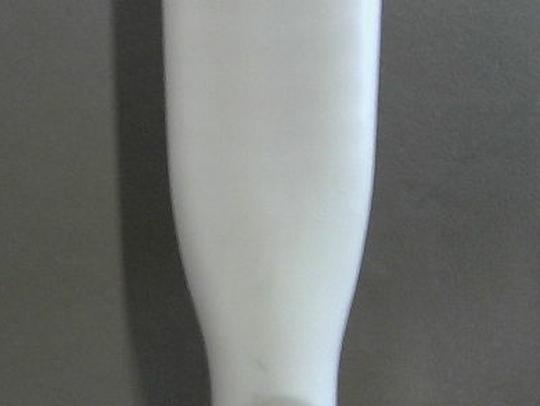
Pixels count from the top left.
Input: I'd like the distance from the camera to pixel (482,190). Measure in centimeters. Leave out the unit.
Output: 19
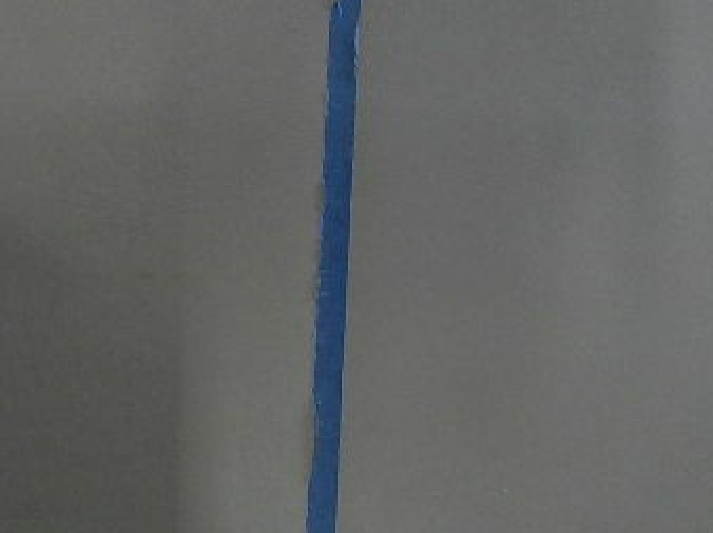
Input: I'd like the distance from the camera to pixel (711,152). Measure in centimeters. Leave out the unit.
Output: 33
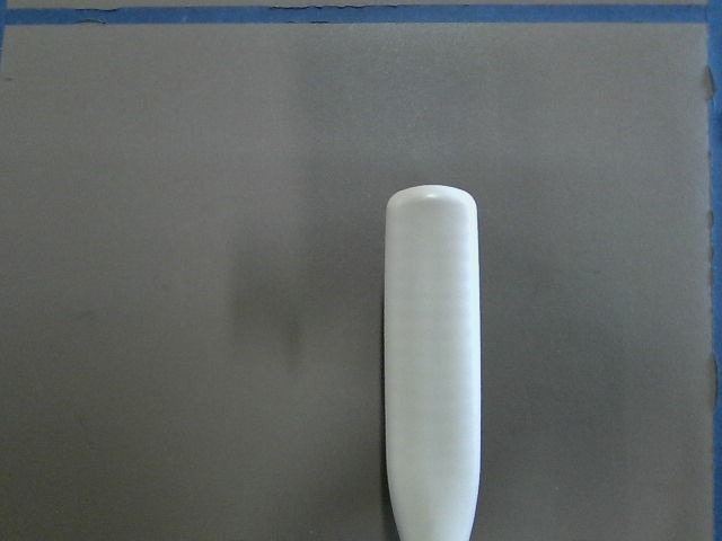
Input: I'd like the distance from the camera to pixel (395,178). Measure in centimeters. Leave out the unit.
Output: 28
